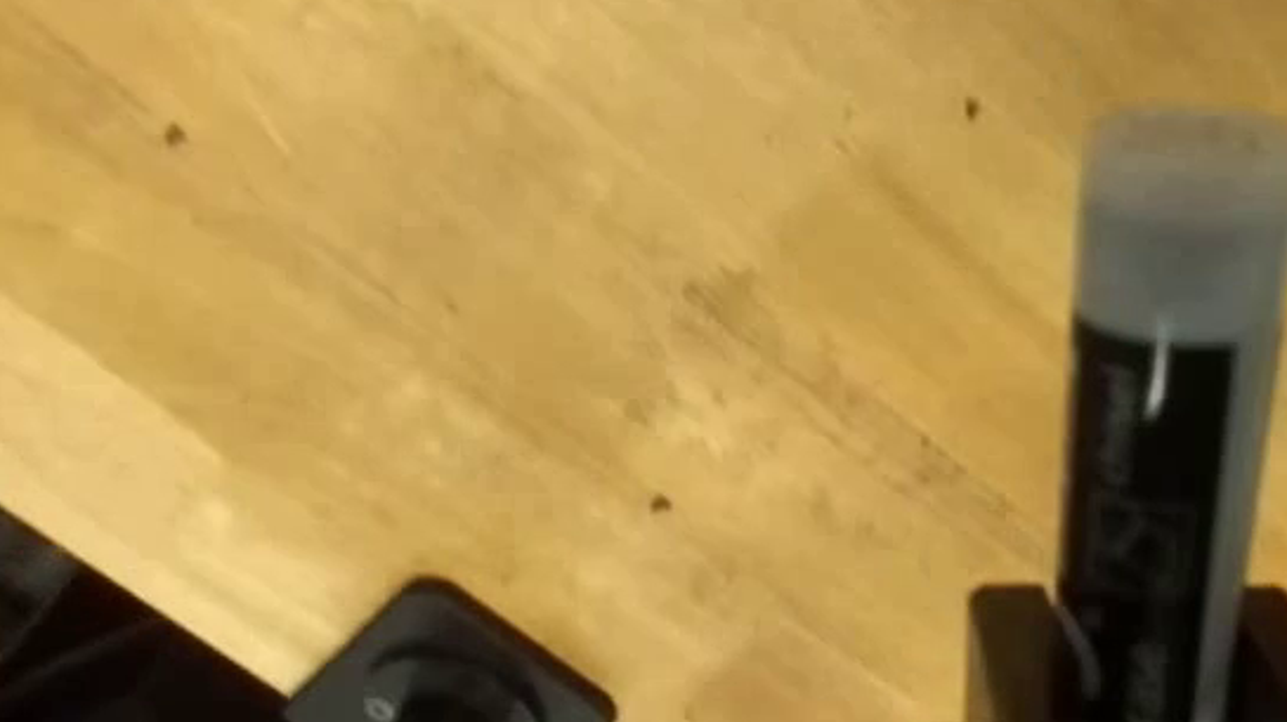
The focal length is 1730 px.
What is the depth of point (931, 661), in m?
0.480
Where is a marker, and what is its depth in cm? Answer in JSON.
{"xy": [1188, 175], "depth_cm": 13.6}
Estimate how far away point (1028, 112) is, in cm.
37.9
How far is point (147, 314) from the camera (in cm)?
45.7
